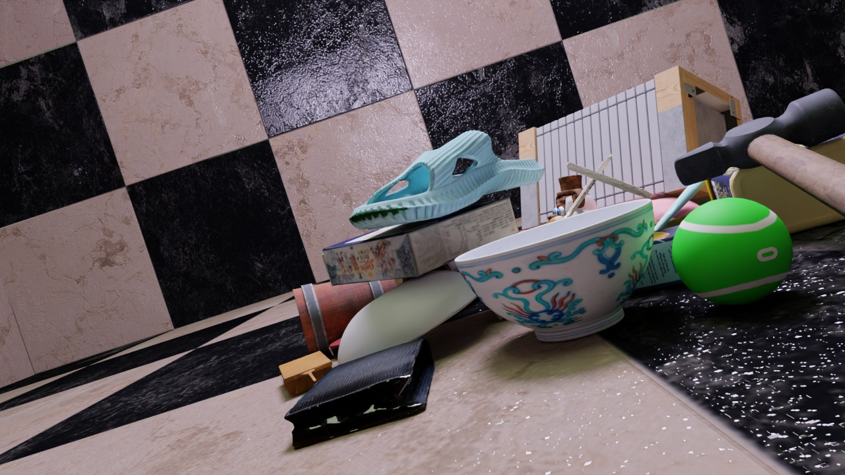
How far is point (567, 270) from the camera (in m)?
0.402
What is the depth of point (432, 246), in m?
0.591
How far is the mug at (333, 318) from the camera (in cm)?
71.0
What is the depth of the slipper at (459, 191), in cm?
60.8
